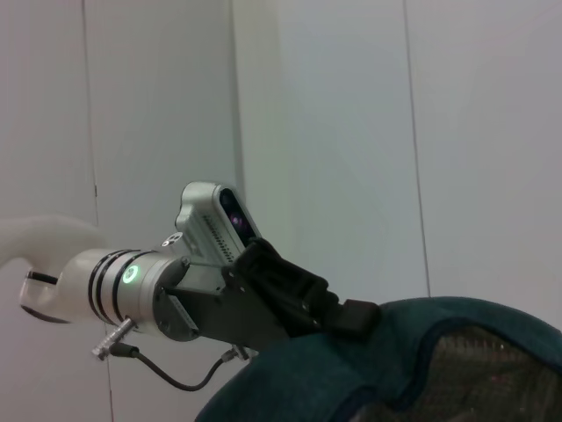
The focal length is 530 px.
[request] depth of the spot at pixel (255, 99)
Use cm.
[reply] Approximately 118.3 centimeters.
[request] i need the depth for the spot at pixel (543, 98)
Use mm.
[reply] Approximately 487 millimeters.
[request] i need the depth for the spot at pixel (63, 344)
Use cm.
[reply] Approximately 133.2 centimeters.
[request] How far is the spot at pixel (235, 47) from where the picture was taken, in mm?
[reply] Approximately 1301 millimeters.
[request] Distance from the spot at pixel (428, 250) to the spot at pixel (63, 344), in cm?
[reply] Approximately 103.3 centimeters.
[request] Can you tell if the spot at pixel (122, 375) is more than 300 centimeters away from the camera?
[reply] No.
